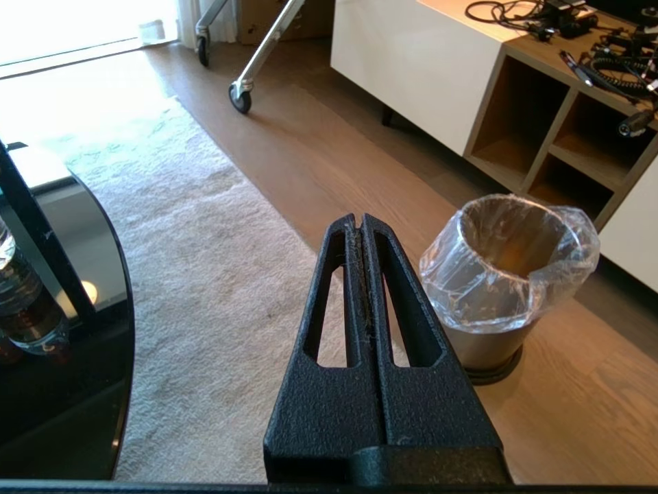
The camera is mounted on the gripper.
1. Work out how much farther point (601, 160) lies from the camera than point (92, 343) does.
Looks like 55.7cm.
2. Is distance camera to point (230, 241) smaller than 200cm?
Yes
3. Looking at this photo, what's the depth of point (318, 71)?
About 173.4cm.
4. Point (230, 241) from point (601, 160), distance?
I get 83.9cm.
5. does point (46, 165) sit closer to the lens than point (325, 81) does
Yes
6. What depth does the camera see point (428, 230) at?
It's 117.5cm away.
